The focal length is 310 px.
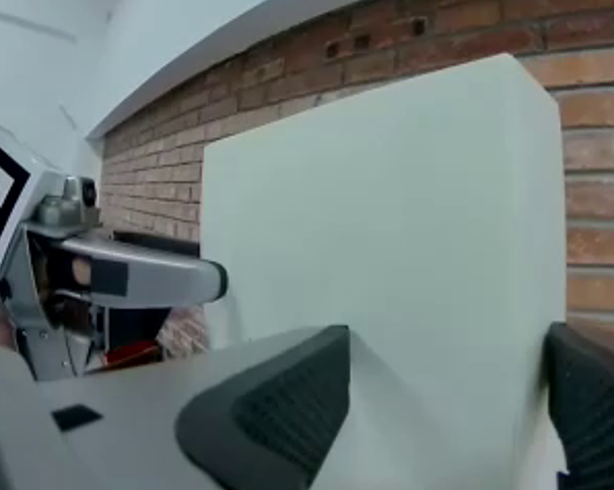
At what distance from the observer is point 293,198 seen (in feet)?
0.402

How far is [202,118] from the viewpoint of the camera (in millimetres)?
971

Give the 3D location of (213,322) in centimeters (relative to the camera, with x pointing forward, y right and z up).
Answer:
(18.9, -5.3, -4.3)

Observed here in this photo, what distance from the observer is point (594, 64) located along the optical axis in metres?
0.227

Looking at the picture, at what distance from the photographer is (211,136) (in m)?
0.922

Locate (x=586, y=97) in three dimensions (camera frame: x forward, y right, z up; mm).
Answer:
(243, 327, 174)

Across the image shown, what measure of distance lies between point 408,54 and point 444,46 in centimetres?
6.5

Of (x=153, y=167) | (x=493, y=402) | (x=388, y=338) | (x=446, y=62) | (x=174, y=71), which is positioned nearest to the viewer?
(x=493, y=402)

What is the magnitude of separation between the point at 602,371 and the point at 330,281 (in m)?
0.086

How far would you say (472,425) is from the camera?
0.254 ft

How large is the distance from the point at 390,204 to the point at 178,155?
115.8 centimetres

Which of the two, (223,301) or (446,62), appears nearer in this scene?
(223,301)

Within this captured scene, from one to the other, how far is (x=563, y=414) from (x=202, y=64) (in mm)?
1010

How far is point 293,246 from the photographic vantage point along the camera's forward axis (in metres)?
0.125

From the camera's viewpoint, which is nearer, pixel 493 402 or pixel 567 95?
pixel 493 402

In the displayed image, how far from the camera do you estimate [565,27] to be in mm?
244

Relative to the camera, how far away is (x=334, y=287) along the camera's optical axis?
4.40 inches

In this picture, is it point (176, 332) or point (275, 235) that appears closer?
point (275, 235)

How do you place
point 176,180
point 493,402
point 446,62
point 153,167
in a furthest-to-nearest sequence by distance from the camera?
point 153,167 → point 176,180 → point 446,62 → point 493,402

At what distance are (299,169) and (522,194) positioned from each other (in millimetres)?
80

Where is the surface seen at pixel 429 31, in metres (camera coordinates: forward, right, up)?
(0.398, 0.172, 0.342)

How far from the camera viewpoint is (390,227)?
3.67 inches
